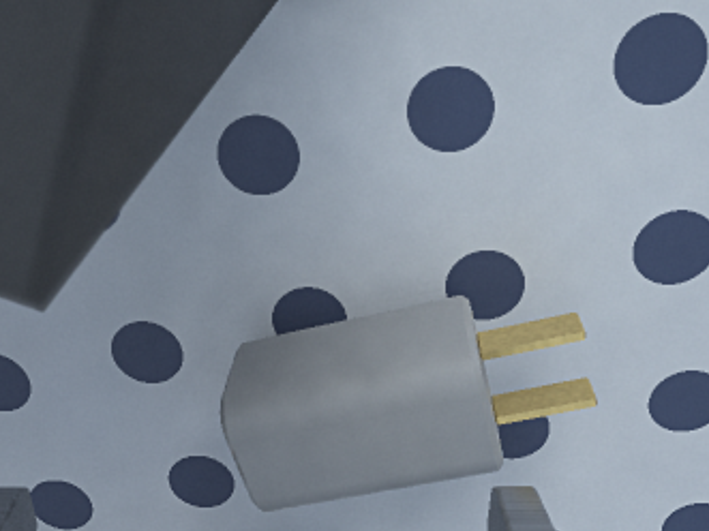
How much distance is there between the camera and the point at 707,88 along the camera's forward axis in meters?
0.13

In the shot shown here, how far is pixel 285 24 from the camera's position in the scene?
0.13 metres

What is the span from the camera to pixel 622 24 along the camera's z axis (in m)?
0.12

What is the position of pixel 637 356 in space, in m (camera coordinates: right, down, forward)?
(0.050, 0.016, 0.149)

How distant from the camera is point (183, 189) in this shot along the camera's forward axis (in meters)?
0.14

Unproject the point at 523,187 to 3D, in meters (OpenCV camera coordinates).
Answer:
(0.027, -0.012, 0.136)

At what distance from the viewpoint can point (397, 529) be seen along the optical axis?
6.63 inches

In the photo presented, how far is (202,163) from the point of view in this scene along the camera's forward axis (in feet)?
0.45

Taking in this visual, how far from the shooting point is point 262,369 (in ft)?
0.44

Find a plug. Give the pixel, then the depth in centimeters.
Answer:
(382, 403), 12.5 centimeters

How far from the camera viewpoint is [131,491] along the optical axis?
16.7 cm
